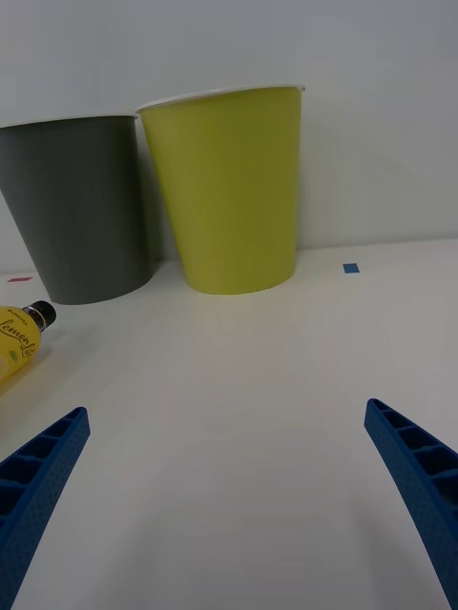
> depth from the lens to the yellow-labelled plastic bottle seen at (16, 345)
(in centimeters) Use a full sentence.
The estimated depth of the yellow-labelled plastic bottle seen at (16, 345) from the camera is 34.5 centimeters.
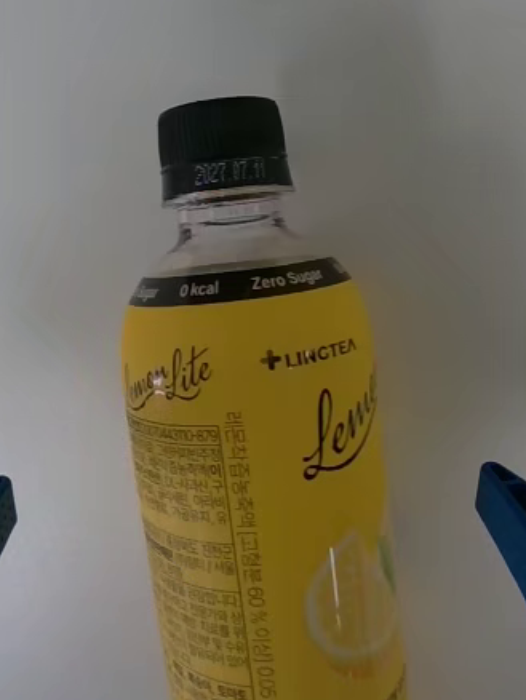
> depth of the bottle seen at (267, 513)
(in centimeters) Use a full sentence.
The estimated depth of the bottle seen at (267, 513) from the camera is 13.5 centimeters.
